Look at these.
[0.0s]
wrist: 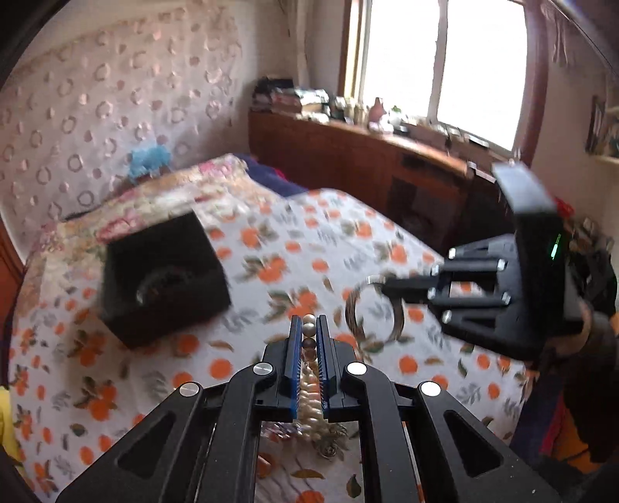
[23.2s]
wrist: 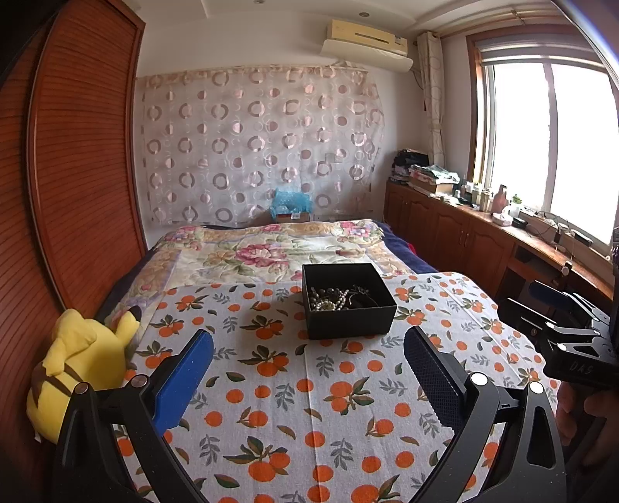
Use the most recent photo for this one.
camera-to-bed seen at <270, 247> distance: 1280 mm
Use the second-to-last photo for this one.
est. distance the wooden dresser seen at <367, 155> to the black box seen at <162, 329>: 1355 mm
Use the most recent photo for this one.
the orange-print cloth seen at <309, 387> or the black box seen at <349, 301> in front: the orange-print cloth
